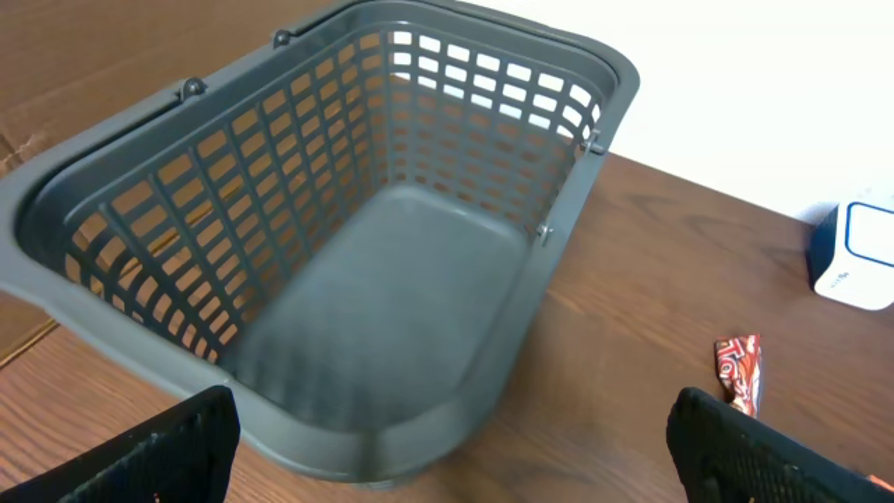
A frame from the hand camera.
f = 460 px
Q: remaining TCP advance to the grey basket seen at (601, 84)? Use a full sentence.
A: The grey basket seen at (601, 84) lies ahead of the gripper tips, along the gripper axis, by 38.2 centimetres.
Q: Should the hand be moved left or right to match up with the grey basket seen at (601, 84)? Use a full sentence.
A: With the gripper as reference, the grey basket seen at (601, 84) sits to the right.
